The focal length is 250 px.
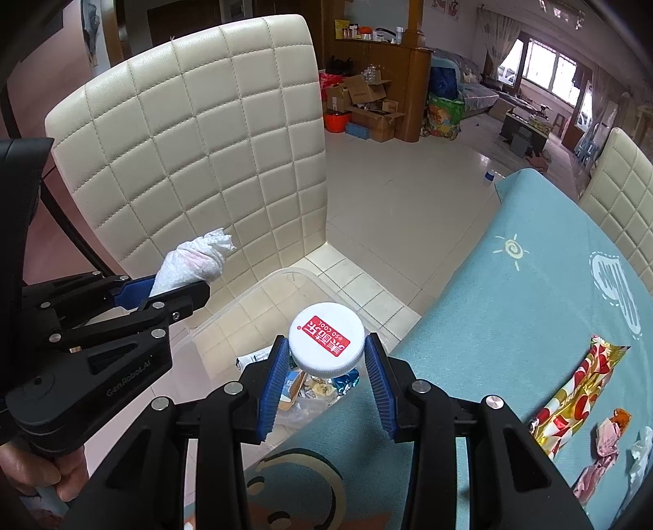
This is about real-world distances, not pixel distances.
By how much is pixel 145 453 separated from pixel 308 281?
328 mm

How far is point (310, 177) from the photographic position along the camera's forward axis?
1.370 feet

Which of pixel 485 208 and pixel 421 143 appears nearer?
pixel 485 208

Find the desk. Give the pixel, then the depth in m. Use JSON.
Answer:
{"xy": [510, 309], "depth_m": 0.162}

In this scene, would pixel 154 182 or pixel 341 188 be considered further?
pixel 341 188

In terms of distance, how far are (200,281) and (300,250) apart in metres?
0.423

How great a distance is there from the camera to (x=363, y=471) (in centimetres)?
11.0

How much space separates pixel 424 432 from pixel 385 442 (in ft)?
0.272

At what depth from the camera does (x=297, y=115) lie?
31.9 cm

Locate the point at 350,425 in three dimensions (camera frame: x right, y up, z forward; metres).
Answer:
(0.014, -0.088, 0.130)

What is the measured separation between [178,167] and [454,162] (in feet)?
6.772

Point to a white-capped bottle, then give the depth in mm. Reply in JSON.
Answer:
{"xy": [326, 341], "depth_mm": 119}

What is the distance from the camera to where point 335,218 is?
1.321 meters

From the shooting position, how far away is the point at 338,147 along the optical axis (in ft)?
5.799

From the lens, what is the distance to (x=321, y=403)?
372 mm

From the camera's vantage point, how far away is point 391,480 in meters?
0.105

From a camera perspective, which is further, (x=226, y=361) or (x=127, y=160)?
(x=226, y=361)

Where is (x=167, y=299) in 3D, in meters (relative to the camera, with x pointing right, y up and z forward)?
(-0.090, -0.012, 0.122)

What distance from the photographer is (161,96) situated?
19.2 centimetres
